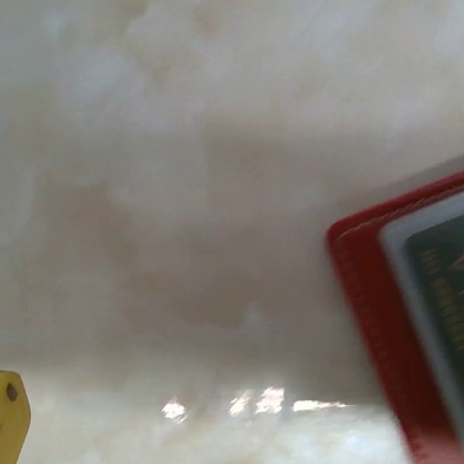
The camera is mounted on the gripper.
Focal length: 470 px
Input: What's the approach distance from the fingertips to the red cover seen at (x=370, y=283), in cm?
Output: About 3.0 cm, forward only.
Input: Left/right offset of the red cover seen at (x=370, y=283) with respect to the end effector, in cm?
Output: I'd say 2.8 cm to the right.
